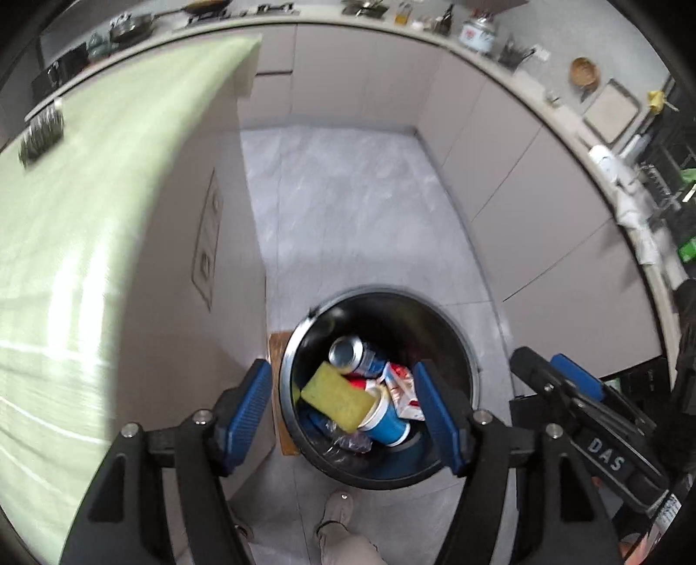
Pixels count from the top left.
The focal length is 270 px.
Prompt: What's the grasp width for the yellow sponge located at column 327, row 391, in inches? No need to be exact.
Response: about 2 in

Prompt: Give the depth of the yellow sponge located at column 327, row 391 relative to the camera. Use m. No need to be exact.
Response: about 0.36 m

